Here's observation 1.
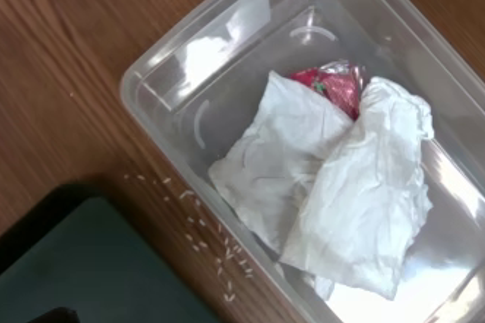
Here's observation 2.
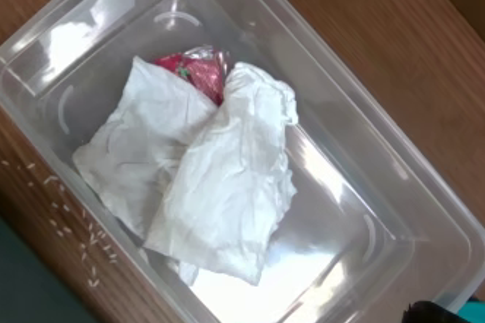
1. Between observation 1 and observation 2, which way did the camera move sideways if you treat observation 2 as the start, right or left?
Left
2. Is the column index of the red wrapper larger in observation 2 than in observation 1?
No
